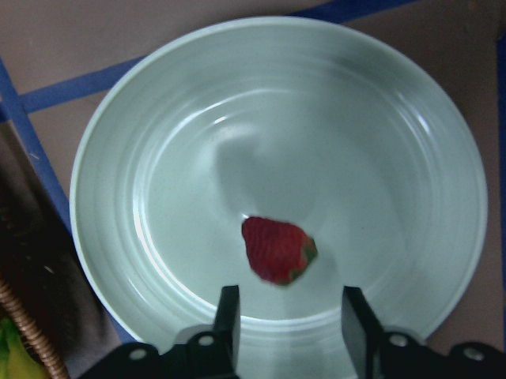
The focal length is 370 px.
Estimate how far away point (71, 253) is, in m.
0.221
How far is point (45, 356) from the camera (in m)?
0.188
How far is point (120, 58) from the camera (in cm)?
17.5
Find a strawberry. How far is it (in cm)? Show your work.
Position in the image: (280, 250)
Endpoints: (246, 246), (313, 259)
Span in the image = √((313 − 246)² + (259 − 246)²) = 68 px
True span ≈ 3.5 cm
Distance from the camera = focal length × true span / span in the image = 370 × 3.5 / 68 = 19.0 cm
